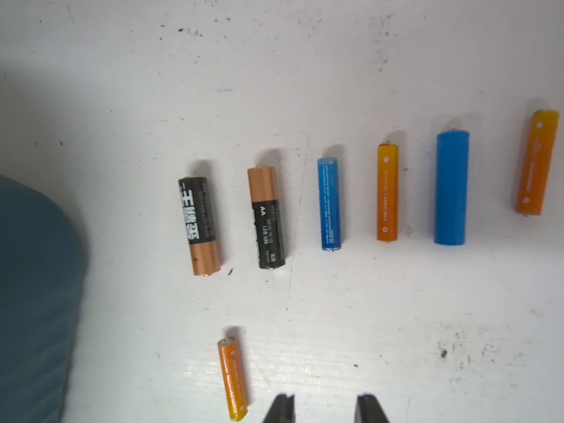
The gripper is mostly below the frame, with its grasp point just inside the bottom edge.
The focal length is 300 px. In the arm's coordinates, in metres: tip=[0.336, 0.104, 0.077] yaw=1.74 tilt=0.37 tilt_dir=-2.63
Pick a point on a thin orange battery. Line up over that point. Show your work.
Thin orange battery: pixel (227, 346)
Going straight down, the gripper lands at: (335, 322)
Error right in the image ≈ -0.059 m
Error up in the image ≈ -0.013 m
Image right, in the arm's axes = (cos(yaw), sin(yaw)) = (cos(1.74), sin(1.74)) = (-0.168, 0.986)
Image up, in the arm's axes = (-sin(yaw), cos(yaw)) = (-0.986, -0.168)
Move = error right × image right + error up × image up = -0.059 × (-0.168, 0.986) + (-0.013) × (-0.986, -0.168) = (0.023, -0.056) m
New position = tip + move = (0.336, 0.104) + (0.023, -0.056) = (0.359, 0.048) m
Distance to move = √(0.023² + (-0.056)²) = 0.061 m
Lined up before the move (within 0.02 m)? 0.061 ≥ 0.02, so no
